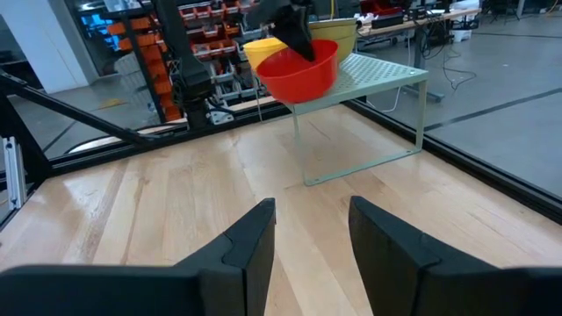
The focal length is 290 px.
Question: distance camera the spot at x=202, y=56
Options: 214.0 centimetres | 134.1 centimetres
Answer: 214.0 centimetres

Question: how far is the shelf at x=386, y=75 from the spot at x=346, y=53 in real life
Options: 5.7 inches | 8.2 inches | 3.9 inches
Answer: 3.9 inches

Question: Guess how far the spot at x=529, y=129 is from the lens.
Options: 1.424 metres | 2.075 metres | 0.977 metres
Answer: 2.075 metres

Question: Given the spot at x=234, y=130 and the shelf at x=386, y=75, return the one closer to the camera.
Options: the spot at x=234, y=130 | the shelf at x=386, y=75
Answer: the shelf at x=386, y=75

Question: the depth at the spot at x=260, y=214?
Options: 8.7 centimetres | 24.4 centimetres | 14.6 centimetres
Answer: 8.7 centimetres

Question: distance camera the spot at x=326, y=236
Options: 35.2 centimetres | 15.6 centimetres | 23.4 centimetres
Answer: 35.2 centimetres

